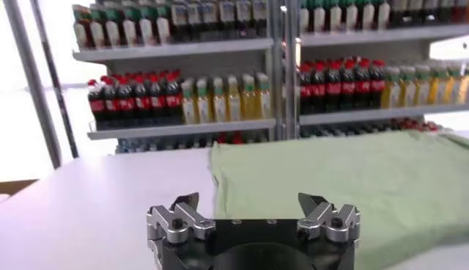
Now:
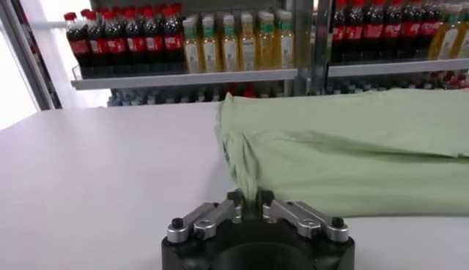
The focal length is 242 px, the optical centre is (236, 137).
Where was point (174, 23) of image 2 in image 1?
[174, 86]
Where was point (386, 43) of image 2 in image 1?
[345, 97]
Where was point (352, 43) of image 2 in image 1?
[318, 98]
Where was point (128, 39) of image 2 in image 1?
[137, 99]
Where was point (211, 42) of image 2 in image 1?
[204, 100]
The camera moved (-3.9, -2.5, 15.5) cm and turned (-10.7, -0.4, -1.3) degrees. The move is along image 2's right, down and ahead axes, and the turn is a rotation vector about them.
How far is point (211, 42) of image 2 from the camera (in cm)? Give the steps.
Match in image 1: (204, 100)
Lens distortion: small
With the camera's turn undone = (204, 100) rotated by (10.7, 0.4, 1.3) degrees = (206, 51)
Parallax in y = 51 - 42 = 9 px, too small to triangulate
Estimated depth ≈ 79.9 cm
